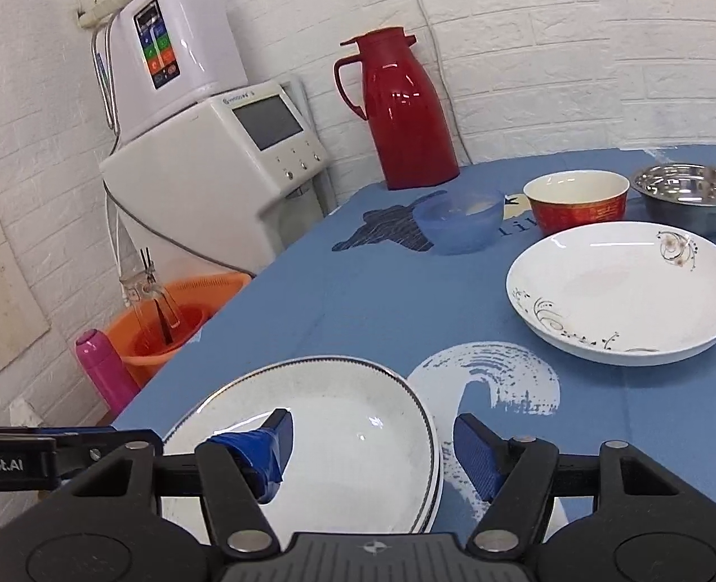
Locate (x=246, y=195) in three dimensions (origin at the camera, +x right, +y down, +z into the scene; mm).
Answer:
(-198, -171, 719)

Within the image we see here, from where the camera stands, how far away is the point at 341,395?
21.8 cm

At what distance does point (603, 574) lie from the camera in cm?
4.1

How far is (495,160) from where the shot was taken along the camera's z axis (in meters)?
0.754

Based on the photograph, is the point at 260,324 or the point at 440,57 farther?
the point at 440,57

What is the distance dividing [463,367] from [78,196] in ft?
3.261

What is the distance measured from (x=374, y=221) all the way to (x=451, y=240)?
20.8 centimetres

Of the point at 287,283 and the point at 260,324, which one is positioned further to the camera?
the point at 287,283

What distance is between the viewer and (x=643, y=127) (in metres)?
0.601

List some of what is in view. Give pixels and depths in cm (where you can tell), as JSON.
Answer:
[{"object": "red bowl", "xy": [577, 197]}, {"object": "blue bowl", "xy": [459, 220], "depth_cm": 39.5}, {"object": "steel bowl", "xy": [693, 191], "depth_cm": 33.8}]

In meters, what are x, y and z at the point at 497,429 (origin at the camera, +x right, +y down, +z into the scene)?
(0.078, 0.077, 0.217)

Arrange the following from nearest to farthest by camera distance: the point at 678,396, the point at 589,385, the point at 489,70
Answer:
the point at 678,396
the point at 589,385
the point at 489,70

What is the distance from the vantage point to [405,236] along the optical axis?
1.705ft

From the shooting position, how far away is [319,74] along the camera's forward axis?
0.792 meters

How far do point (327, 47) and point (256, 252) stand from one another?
0.443 meters

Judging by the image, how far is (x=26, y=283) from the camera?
2.333ft

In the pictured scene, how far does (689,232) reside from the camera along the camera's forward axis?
0.855ft

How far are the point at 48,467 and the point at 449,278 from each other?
1.146 ft
